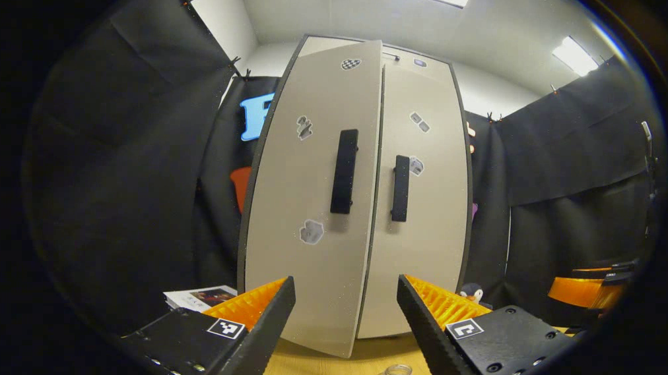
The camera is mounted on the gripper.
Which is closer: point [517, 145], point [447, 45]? Point [517, 145], I think.
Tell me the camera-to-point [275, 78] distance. Maybe 1113 millimetres.
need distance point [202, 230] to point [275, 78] I get 1062 millimetres.
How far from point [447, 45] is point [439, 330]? Around 2144 millimetres.
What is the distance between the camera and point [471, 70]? The camera is 1385 millimetres from point [471, 70].
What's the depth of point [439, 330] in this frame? Point [439, 330] sits about 67 millimetres away.
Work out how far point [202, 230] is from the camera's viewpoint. Maybe 937 millimetres.
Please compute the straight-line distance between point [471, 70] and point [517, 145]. Somewhere around 1221 millimetres.
